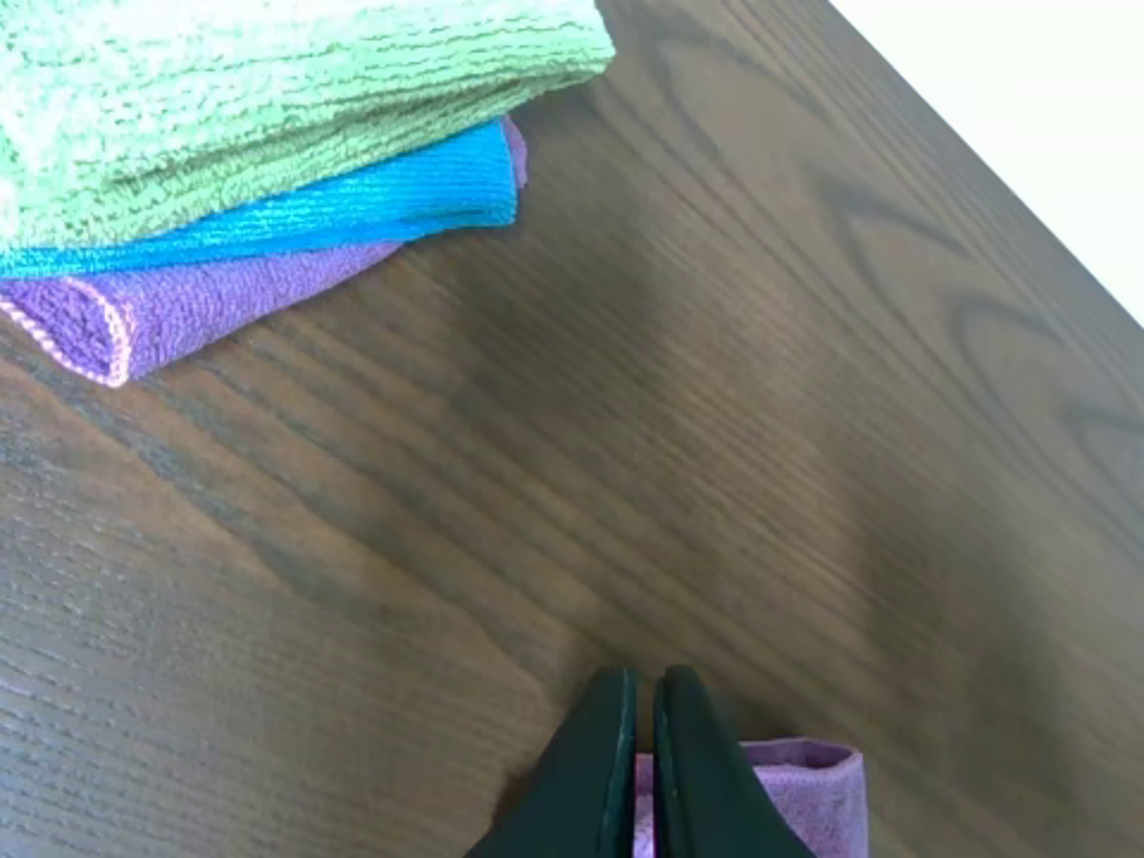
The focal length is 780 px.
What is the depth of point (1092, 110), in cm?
40.0
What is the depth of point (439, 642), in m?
0.228
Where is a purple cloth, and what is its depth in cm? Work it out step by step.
Pixel: (117, 322)
Opposite edges: (166, 267), (175, 359)
Size in the image = √((175 - 166)² + (359 - 267)²) = 92 px
Actual size ≈ 2.1 cm
Depth = focal length × actual size / size in the image = 780 × 2.1 / 92 = 17.8 cm
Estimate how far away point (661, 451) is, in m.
0.280
